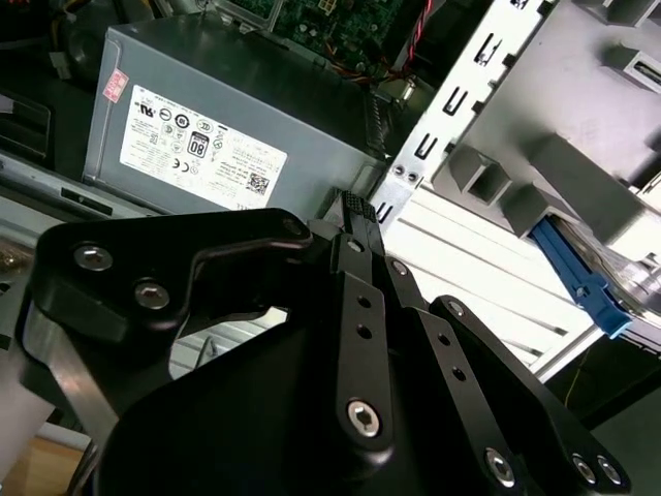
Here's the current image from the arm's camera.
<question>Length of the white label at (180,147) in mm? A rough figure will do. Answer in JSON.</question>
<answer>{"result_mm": 77}</answer>
